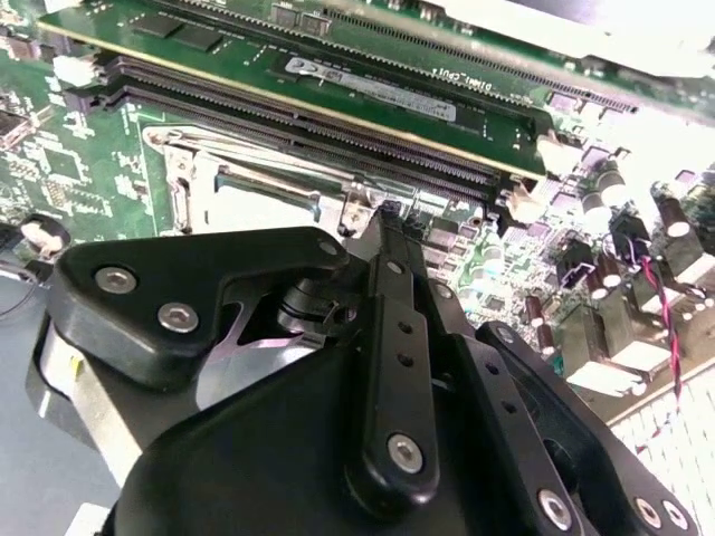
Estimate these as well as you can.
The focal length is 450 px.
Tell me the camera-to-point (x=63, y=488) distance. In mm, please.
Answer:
191 mm
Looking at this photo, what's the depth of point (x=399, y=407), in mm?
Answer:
69 mm
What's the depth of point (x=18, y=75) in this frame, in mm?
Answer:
160 mm
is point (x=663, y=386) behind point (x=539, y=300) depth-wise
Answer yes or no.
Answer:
no
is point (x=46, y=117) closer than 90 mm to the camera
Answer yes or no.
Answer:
no
